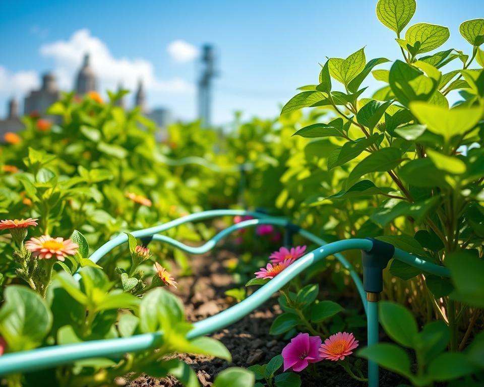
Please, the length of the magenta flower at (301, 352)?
5.4 centimetres
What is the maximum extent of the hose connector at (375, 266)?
6.2 centimetres
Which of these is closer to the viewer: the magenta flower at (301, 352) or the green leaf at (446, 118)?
the green leaf
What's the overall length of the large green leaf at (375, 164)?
5.9 centimetres
